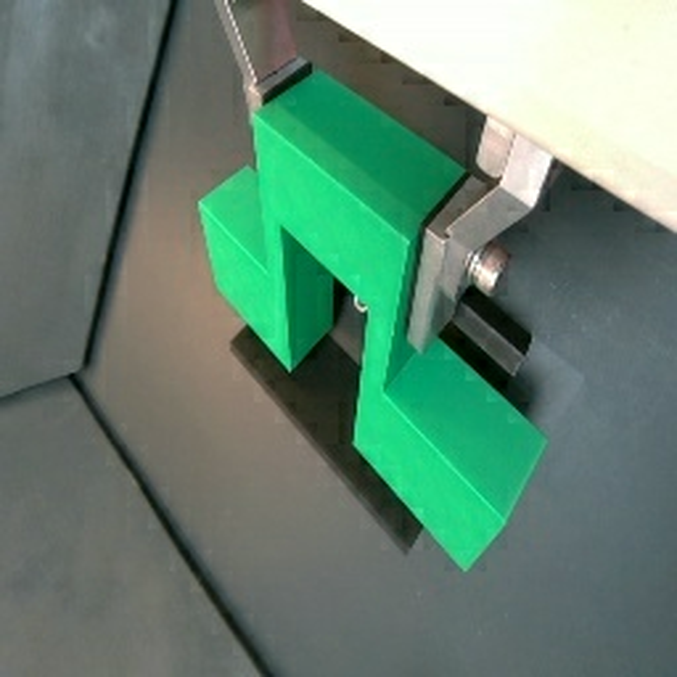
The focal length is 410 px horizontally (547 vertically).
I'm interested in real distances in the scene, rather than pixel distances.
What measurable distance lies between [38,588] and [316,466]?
221 mm

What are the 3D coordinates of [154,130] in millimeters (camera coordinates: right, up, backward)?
(-124, 109, -288)

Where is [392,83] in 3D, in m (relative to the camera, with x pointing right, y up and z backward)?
(0.031, 0.096, -0.206)

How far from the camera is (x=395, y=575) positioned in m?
0.228

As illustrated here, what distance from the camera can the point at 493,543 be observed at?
7.90 inches

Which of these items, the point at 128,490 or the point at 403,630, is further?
the point at 128,490

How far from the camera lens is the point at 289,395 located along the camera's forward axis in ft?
0.688

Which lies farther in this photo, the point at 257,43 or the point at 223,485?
the point at 223,485

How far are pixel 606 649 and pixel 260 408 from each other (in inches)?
7.83

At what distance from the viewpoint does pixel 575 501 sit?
18.2 cm

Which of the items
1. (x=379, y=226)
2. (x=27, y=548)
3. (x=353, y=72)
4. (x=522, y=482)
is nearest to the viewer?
(x=379, y=226)

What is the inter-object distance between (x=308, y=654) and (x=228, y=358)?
15.2 cm

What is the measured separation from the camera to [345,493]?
9.40 inches

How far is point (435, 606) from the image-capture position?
0.715ft

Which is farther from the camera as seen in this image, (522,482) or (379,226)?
(522,482)

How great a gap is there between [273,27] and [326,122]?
30 millimetres

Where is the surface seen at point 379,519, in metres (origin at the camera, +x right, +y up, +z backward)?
(0.022, -0.063, -0.189)

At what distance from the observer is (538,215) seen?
0.591ft

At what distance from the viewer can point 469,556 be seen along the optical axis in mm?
151

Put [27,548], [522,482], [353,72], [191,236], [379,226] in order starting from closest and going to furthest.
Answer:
[379,226] < [522,482] < [353,72] < [191,236] < [27,548]

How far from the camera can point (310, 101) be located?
13.6 cm

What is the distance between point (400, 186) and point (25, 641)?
13.37 inches

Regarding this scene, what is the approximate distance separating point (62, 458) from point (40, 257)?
0.121m
